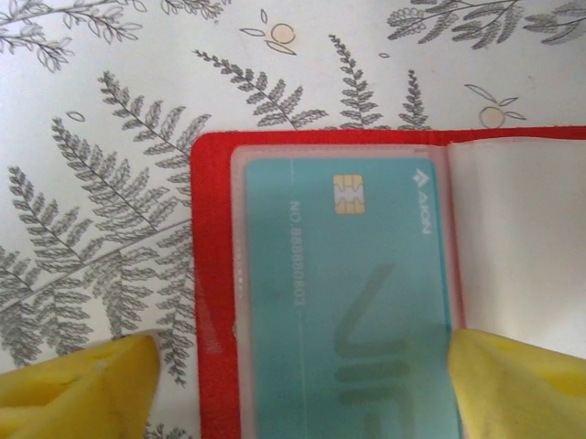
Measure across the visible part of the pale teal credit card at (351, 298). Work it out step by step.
True span ≈ 5.6 cm
Edges: (251, 303), (448, 295)
Span in the image = √((448 − 251)² + (303 − 295)²) = 197 px
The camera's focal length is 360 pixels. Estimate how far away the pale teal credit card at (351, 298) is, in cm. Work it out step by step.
Distance from the camera = focal length × true span ÷ span in the image = 360 × 5.6 ÷ 197 = 10.2 cm
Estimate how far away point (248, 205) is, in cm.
10.2
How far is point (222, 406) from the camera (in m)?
0.095
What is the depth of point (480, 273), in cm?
10.1
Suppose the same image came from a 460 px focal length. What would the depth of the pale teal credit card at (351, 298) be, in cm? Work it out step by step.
Distance from the camera = focal length × true span ÷ span in the image = 460 × 5.6 ÷ 197 = 13.1 cm
